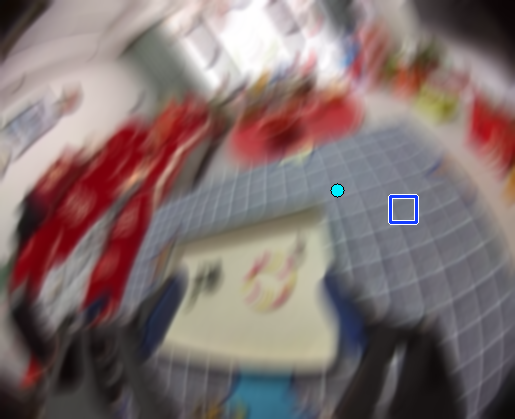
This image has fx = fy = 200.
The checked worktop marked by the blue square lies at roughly 0.2 m from the camera.
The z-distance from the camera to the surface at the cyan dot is 0.3 m.
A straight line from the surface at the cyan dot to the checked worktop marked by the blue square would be 0.1 m long.
